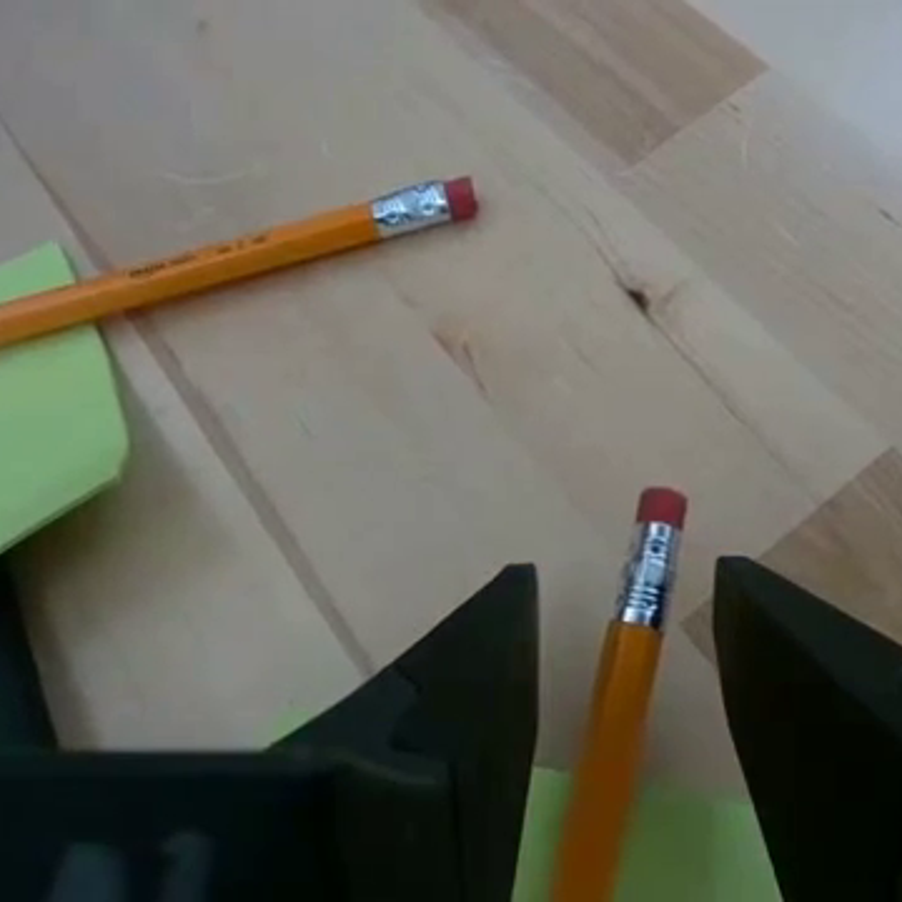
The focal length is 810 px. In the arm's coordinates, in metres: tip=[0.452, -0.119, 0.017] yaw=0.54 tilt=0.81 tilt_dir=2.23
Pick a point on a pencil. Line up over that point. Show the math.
Pencil: at (625, 675)
Going straight down, the gripper lands at: (633, 601)
Offset right in the image ≈ -0.002 m
Offset up in the image ≈ -0.009 m
Image right, in the arm's axes = (cos(yaw), sin(yaw)) = (cos(0.54), sin(0.54)) = (0.858, 0.514)
Image up, in the arm's axes = (-sin(yaw), cos(yaw)) = (-0.514, 0.858)
Move = offset right * image right + offset up * image up = -0.002 * (0.858, 0.514) + (-0.009) * (-0.514, 0.858) = (0.003, -0.009) m
New position = tip + move = (0.452, -0.119) + (0.003, -0.009) = (0.455, -0.128) m
Length of the move = sqrt(0.003^2 + (-0.009)^2) = 0.009 m
Lined up before the move (within 0.02 m)? 0.009 < 0.02, so yes
